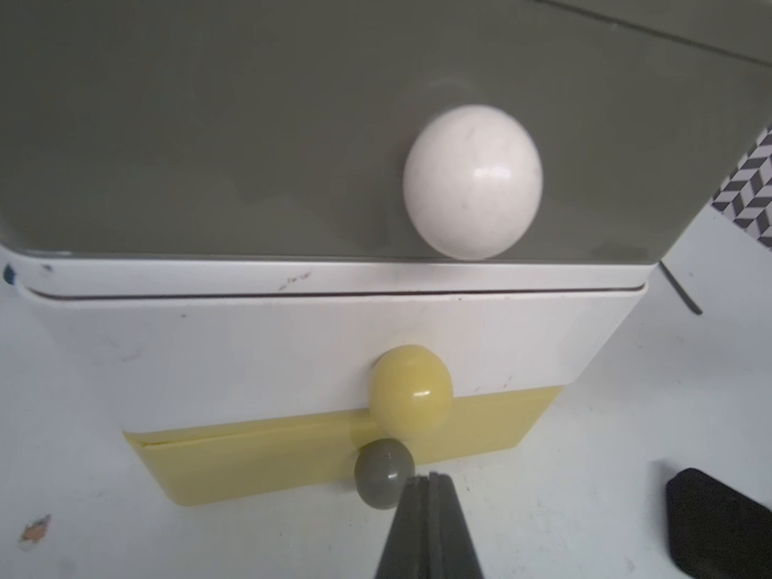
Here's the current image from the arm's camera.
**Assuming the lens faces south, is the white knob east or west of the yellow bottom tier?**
West.

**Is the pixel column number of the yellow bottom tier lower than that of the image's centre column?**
Yes.

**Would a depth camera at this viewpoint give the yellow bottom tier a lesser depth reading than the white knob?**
No.

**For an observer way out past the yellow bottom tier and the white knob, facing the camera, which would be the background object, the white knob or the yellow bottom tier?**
The white knob.

